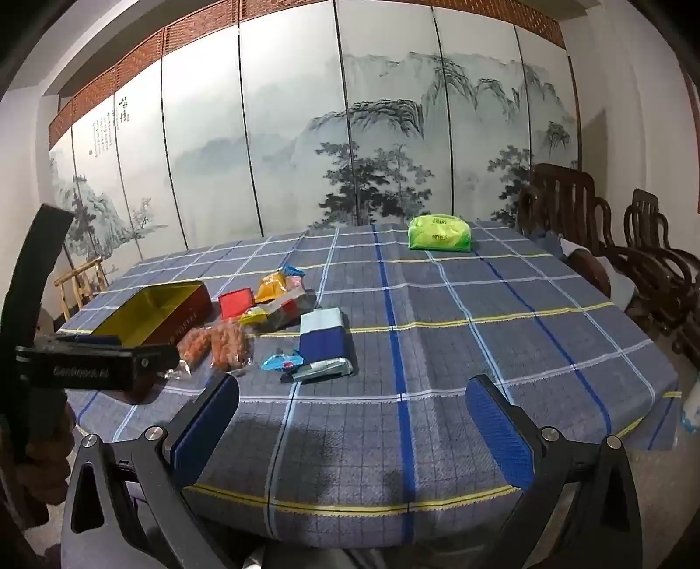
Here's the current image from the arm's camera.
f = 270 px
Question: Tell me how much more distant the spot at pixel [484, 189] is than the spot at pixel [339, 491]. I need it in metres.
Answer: 1.032

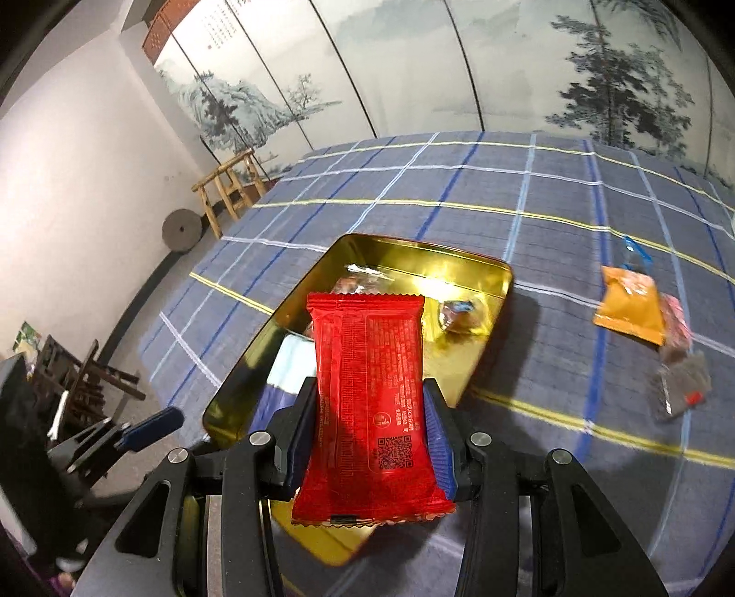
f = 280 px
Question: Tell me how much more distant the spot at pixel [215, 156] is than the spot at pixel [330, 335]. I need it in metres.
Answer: 1.635

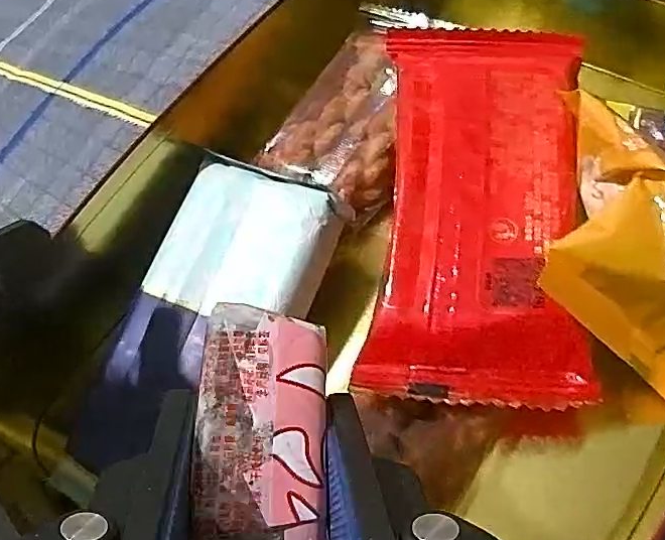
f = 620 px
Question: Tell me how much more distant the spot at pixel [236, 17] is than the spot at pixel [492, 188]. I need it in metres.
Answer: 0.138

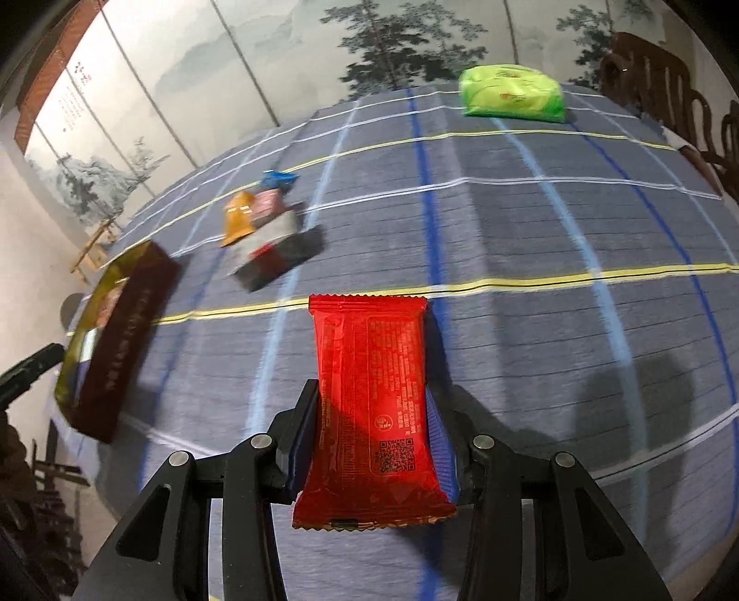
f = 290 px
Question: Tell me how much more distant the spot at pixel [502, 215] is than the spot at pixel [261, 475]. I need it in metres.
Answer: 0.113

